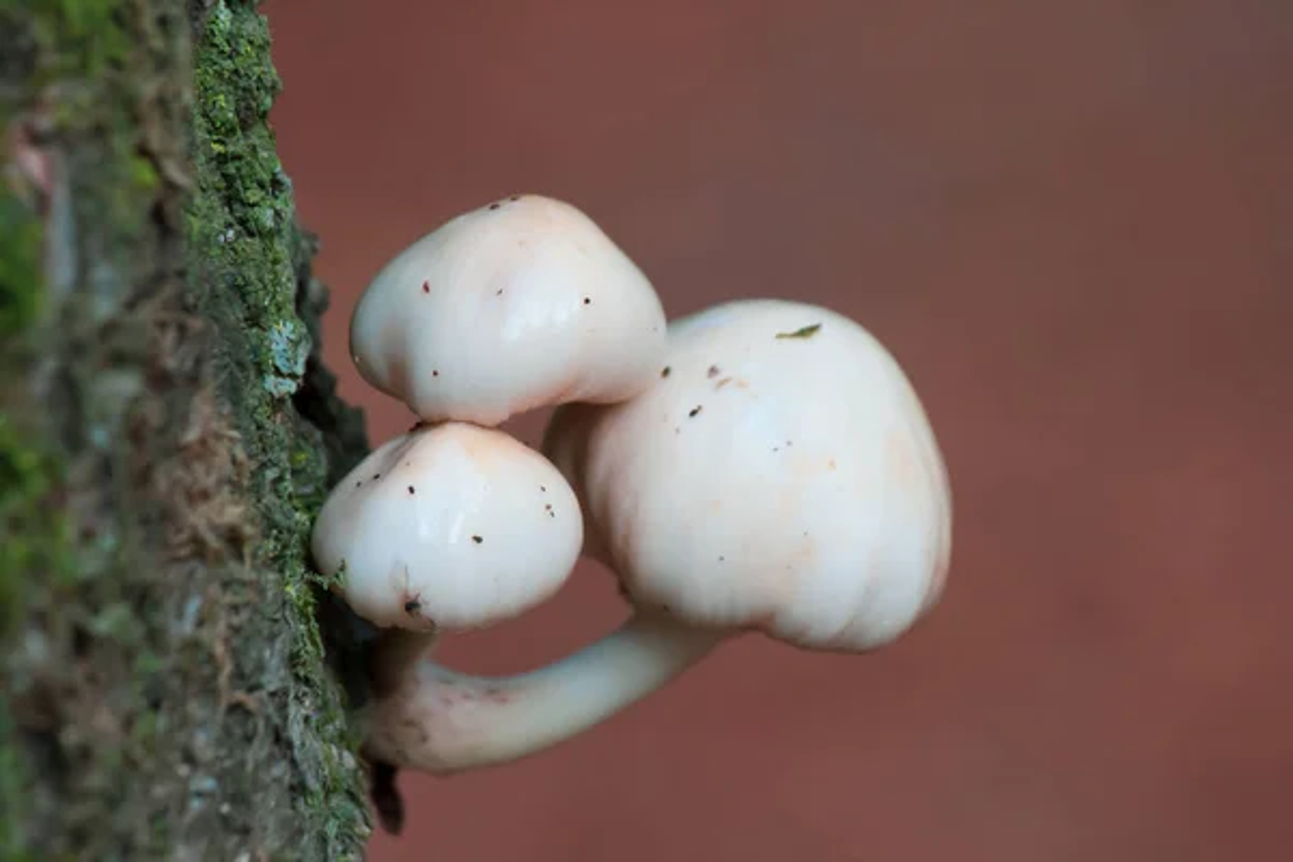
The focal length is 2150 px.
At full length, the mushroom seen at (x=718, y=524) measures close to 1.9 in.
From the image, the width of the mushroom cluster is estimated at 1.8 in.
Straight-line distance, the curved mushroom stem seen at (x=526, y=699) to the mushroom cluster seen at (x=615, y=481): 0.9 in.
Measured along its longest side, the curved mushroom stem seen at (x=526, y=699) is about 1.2 in.
